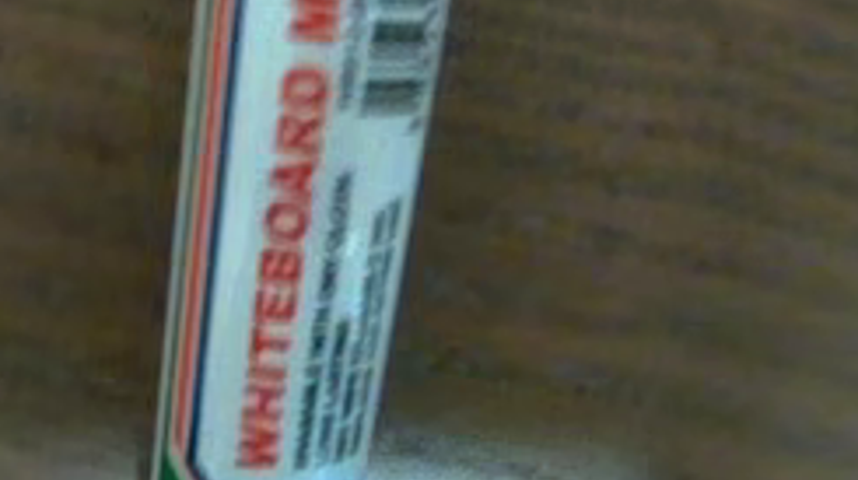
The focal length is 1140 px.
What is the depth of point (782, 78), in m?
0.081
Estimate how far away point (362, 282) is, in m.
0.071
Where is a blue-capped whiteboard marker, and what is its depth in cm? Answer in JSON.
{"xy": [309, 225], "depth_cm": 6.9}
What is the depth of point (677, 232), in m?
0.085
